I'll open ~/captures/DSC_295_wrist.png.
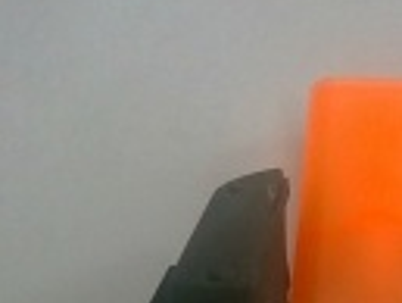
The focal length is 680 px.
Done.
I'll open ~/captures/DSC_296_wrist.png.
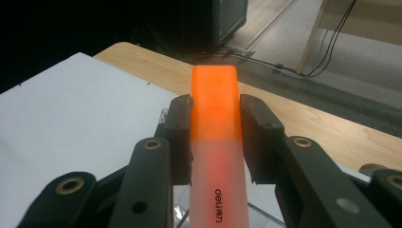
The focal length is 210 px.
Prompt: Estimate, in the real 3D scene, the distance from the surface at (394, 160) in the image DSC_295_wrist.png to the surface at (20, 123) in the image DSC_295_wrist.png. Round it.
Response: Best guess: 7 centimeters.

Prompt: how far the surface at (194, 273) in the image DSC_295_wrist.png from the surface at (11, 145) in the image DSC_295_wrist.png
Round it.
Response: Looks like 7 centimeters.

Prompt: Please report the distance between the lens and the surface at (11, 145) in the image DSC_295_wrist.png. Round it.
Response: The depth is 14 centimeters.

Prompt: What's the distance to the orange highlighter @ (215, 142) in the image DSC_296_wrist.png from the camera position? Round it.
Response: 9 centimeters from the camera.

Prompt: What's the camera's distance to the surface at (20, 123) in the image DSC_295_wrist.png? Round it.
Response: That's 14 centimeters.

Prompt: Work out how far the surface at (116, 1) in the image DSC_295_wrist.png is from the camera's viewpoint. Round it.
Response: It's roughly 15 centimeters from the lens.

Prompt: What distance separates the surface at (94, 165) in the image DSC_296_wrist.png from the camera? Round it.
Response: It's roughly 25 centimeters from the lens.

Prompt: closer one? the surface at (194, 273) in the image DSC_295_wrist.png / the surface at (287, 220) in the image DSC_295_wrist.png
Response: The surface at (194, 273) in the image DSC_295_wrist.png is closest.

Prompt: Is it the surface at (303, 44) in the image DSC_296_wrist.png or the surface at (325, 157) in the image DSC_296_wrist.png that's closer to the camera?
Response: The nearer one is the surface at (325, 157) in the image DSC_296_wrist.png.

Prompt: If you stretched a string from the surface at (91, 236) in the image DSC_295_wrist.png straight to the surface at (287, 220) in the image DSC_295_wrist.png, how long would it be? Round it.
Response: That's roughly 4 centimeters.

